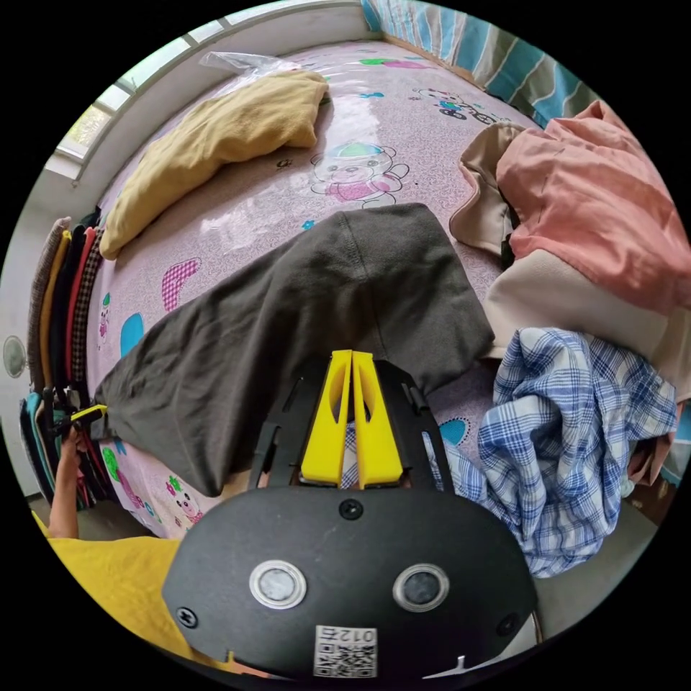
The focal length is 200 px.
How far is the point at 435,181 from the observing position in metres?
0.21

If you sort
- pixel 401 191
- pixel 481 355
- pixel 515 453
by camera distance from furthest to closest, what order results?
1. pixel 401 191
2. pixel 481 355
3. pixel 515 453

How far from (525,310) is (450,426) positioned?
0.15m

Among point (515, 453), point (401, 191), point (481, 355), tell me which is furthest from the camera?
point (401, 191)

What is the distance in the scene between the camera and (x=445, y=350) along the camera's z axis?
0.17 meters

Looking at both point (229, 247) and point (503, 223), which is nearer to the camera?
point (503, 223)

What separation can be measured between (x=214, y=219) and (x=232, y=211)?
0.04 m

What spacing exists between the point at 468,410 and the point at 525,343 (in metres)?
0.11

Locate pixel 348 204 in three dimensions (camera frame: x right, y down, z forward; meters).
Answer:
(0.002, -0.200, 0.231)

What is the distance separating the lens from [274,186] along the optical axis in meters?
0.25

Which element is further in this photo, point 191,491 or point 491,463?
point 191,491

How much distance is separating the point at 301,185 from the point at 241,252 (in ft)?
0.45

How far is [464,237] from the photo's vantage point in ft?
0.66

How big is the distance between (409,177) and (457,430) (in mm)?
344

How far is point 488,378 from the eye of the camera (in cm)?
20.4

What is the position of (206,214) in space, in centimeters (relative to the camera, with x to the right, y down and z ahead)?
(-26.5, -26.0, 27.4)

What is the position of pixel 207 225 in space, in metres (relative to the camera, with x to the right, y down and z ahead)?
(-0.251, -0.228, 0.272)

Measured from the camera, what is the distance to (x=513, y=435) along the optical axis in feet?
0.37

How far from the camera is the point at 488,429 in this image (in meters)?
0.13

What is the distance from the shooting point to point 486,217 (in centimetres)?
18.6

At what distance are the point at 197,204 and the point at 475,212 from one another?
1.608 ft

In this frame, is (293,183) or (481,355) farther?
(293,183)

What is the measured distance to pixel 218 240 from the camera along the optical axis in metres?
0.27
